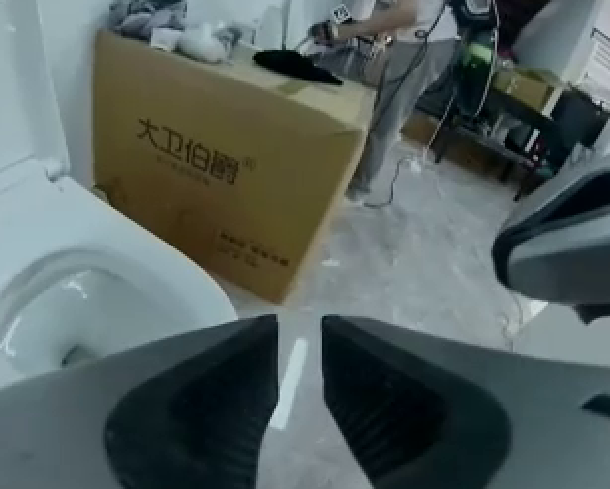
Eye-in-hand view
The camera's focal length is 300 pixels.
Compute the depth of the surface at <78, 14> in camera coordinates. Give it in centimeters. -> 55.4 centimeters.
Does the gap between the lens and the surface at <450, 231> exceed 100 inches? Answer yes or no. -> No.
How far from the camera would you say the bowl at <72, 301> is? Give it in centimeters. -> 54.7 centimeters.
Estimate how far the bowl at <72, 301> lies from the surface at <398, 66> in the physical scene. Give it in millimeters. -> 1462 millimeters.
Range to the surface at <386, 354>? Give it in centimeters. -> 8.5 centimeters.
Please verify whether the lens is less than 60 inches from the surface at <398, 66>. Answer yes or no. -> Yes.
